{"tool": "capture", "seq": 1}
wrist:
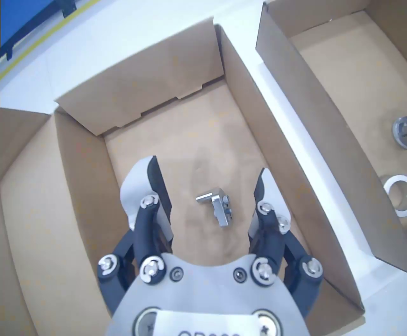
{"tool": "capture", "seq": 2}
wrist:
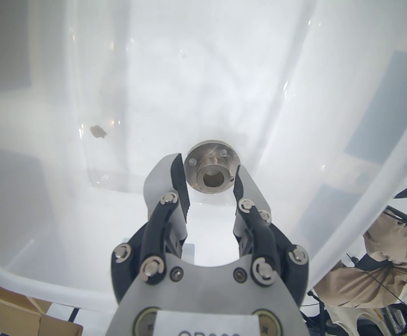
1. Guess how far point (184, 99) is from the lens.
4.7 inches
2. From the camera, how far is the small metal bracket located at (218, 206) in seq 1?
6.6 inches
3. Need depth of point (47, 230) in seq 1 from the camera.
6.0 inches
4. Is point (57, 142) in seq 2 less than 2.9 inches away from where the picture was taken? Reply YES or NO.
NO
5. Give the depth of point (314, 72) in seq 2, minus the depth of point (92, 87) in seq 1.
-1.6 inches
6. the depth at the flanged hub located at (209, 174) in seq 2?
4.8 inches
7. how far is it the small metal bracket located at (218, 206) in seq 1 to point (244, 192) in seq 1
1.6 inches
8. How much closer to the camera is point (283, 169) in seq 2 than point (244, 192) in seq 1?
1.3 inches
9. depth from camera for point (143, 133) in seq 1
8.4 inches
